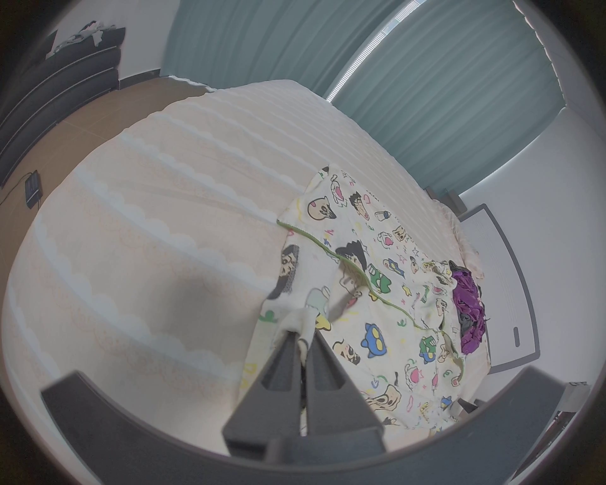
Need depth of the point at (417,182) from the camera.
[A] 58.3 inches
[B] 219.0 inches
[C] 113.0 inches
A
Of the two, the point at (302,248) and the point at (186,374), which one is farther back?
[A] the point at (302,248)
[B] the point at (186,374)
A
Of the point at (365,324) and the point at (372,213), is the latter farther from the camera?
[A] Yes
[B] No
A
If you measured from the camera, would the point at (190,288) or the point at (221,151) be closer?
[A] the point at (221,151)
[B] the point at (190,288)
B
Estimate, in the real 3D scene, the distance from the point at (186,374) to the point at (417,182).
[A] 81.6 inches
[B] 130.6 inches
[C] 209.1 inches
A
